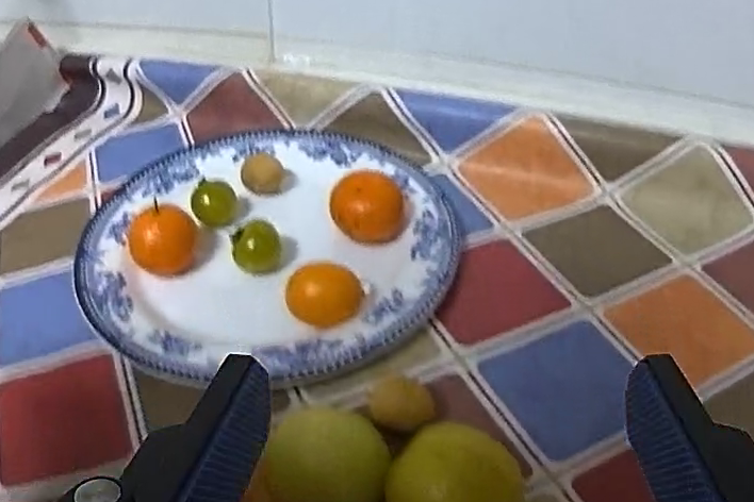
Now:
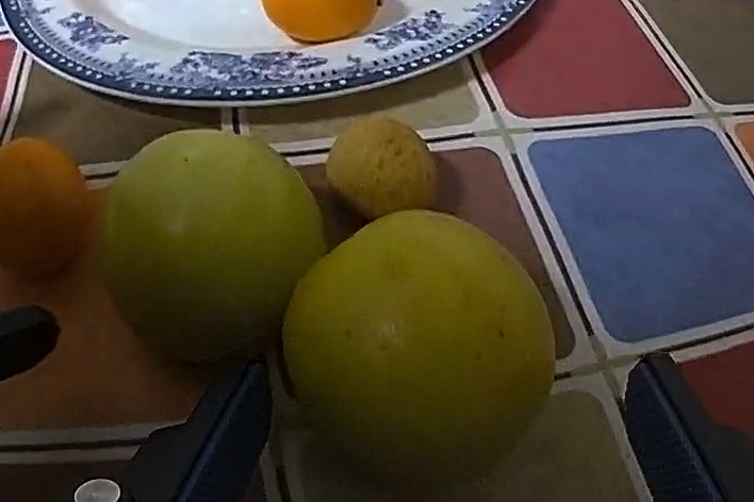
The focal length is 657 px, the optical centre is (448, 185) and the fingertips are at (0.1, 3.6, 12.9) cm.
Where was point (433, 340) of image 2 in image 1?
[466, 483]
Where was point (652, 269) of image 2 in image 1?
[568, 415]
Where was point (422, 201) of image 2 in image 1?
[431, 417]
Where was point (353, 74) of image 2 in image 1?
[363, 348]
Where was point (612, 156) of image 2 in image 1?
[531, 356]
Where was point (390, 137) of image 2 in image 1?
[404, 387]
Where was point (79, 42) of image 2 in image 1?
[171, 353]
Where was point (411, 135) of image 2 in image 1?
[412, 380]
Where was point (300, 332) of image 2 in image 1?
[396, 498]
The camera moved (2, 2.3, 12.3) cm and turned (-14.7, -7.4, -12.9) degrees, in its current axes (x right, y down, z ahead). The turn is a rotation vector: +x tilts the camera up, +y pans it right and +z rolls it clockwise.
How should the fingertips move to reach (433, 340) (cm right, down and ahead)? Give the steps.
In image 1: (466, 483)
Lens distortion: large, but it mostly cancels out here
With the camera's turn undone = (466, 483) rotated by (14.7, 7.4, 12.9) degrees = (502, 305)
Parallax in x = 502 - 433 = 69 px
Pixels from centre = 502 - 448 = 54 px
Depth = (focal length * move right - pixels from centre * move ahead) / parallax = (657 * 2 - 54 * 12.3) / 69 = (1314 - 664.2) / 69 = 649.8 / 69 = 9.4 cm
Right of the camera = (x - centre x) * depth / focal length = (433 - 448) * 9.4 / 657 = -0.2 cm
Down from the camera = (y - centre y) * depth / focal length = (340 - 185) * 9.4 / 657 = 2.2 cm
From the fingertips = (right, down, depth) - fingertips = (-0.2, 2.2, 9.4) - (0.1, 3.6, 12.9) = (-0.3, -1.4, -3.5) cm
Between the fingers? no
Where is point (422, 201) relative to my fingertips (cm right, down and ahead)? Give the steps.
In image 1: (431, 417)
Lens distortion: too large to triangulate
Estimated depth ~ 15.7 cm
Right of the camera = (x - centre x) * depth / focal length = (422 - 448) * 15.7 / 657 = -0.6 cm
Down from the camera = (y - centre y) * depth / focal length = (201 - 185) * 15.7 / 657 = 0.4 cm
From the fingertips = (right, down, depth) - fingertips = (-0.6, 0.4, 15.7) - (0.1, 3.6, 12.9) = (-0.7, -3.2, 2.8) cm
Between the fingers? no
